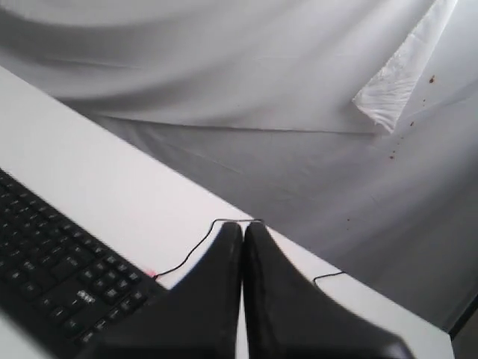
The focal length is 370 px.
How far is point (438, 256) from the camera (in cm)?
118.7
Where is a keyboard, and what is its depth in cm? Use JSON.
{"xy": [69, 288], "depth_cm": 42.2}
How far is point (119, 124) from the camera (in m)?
1.382
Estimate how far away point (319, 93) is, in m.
1.156
